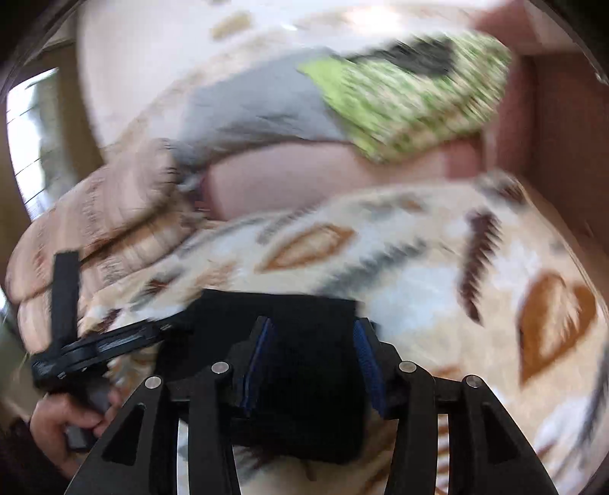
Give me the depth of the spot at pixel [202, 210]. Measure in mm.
709 mm

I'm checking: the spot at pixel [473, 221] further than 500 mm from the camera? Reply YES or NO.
NO

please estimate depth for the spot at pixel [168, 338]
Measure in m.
0.208 m

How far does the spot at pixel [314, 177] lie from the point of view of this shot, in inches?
21.5 in

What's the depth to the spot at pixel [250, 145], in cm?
56.3 cm

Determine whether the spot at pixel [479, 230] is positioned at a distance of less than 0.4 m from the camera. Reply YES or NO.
YES

